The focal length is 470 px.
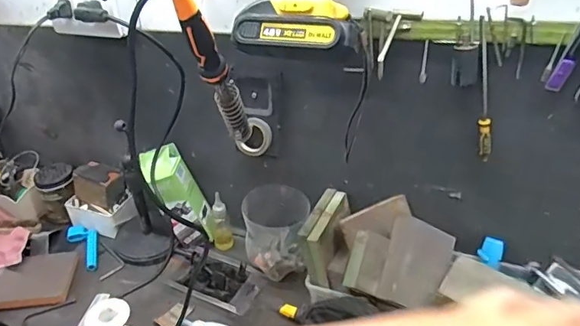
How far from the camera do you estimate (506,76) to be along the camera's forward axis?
1.712ft

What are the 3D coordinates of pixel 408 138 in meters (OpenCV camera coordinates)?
(0.141, -0.030, 0.606)

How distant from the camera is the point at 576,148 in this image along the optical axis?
0.55 m

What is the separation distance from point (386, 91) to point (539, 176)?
0.19m

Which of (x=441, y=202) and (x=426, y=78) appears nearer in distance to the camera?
(x=426, y=78)

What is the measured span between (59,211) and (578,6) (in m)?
0.78

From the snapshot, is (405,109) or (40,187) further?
(40,187)

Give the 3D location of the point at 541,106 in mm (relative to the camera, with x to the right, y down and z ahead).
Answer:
(256, -59, 532)

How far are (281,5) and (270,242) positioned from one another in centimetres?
38.9

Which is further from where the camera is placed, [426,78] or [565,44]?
[426,78]

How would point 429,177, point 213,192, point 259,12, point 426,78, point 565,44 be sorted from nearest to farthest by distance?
1. point 259,12
2. point 565,44
3. point 426,78
4. point 429,177
5. point 213,192

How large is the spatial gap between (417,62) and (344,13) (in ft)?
0.46

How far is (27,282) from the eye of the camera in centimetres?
68.7

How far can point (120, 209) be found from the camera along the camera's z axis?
2.509ft

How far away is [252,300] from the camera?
64.1 cm

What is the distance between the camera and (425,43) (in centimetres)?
53.1

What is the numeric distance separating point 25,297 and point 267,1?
561 millimetres

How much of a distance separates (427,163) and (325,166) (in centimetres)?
13.0

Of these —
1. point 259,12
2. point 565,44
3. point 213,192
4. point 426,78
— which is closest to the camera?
point 259,12

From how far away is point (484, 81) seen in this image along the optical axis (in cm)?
53.1

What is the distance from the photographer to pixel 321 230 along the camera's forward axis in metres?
0.59

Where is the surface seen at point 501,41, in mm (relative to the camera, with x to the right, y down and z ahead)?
(208, -122, 505)

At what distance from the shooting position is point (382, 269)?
0.58 metres
